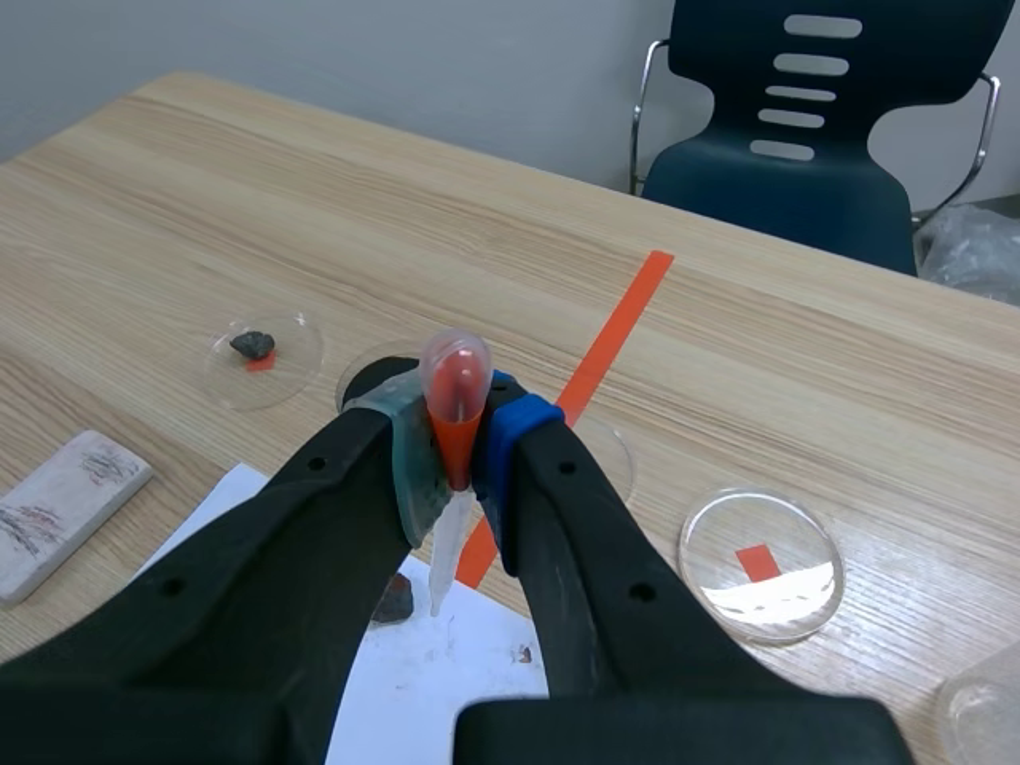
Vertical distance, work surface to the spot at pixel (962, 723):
1.5 cm
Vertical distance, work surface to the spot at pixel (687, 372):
0.0 cm
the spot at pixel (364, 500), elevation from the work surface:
27.4 cm
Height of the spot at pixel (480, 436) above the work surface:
26.5 cm
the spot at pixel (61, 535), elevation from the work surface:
1.5 cm
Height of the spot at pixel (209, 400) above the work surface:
0.0 cm
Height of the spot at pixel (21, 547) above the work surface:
1.6 cm
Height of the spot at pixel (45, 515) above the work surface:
1.7 cm
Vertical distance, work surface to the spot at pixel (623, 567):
29.0 cm
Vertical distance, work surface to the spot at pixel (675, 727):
30.9 cm
